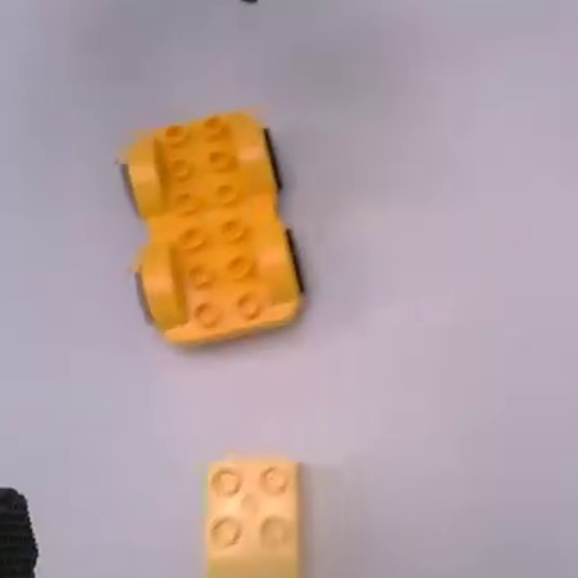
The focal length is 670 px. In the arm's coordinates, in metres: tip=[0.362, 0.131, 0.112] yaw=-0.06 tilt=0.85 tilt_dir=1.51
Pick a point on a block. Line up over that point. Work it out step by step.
Block: pixel (254, 531)
Spot straight below the gripper: (353, 541)
Offset right in the picture ≈ -0.033 m
Offset up in the picture ≈ 0.003 m
Picture right, in the arm's axes = (cos(yaw), sin(yaw)) = (cos(-0.06), sin(-0.06)) = (0.998, -0.060)
Picture up, in the arm's axes = (-sin(yaw), cos(yaw)) = (0.060, 0.998)
Move = offset right × picture right + offset up × picture up = -0.033 × (0.998, -0.060) + 0.003 × (0.060, 0.998) = (-0.033, 0.005) m
Target = tip + move = (0.362, 0.131) + (-0.033, 0.005) = (0.329, 0.136) m
Length of the move = √((-0.033)² + 0.005²) = 0.033 m
Already lined up (within 0.02 m)? 0.033 ≥ 0.02, so no
